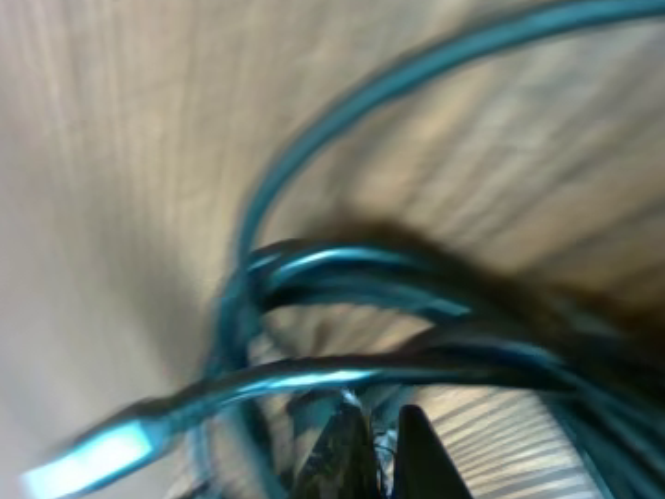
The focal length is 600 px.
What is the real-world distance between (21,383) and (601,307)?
849 mm

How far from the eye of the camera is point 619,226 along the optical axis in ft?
0.26

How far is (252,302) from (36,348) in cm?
46.2

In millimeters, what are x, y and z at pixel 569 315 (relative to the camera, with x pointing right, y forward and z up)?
(39, 96, -11)

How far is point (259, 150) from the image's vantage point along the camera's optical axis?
0.13 meters

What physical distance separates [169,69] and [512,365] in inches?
3.97

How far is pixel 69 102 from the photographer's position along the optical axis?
7.64 inches

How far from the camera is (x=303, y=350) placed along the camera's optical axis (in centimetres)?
16.5

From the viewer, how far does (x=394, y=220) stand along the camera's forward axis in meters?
0.11

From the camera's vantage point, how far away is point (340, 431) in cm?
8.3

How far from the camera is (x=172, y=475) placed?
42.2 centimetres

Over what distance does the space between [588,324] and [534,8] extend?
5.1cm

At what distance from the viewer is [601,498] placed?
11.6 cm

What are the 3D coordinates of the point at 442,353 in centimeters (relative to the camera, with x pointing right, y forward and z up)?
(2.0, 10.8, -1.9)

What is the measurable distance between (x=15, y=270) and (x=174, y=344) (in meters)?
0.21

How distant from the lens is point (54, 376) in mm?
552

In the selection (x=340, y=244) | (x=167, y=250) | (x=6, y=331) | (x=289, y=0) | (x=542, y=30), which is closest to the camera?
(x=542, y=30)

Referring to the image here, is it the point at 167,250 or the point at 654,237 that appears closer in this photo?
the point at 654,237

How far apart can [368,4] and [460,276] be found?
0.165 ft

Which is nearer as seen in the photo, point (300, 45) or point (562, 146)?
point (562, 146)

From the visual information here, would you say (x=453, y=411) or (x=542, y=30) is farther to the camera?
(x=453, y=411)

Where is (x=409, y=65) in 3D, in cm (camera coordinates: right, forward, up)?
(1.2, 9.1, 2.9)

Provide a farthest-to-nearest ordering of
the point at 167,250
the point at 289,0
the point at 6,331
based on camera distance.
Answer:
the point at 6,331, the point at 167,250, the point at 289,0
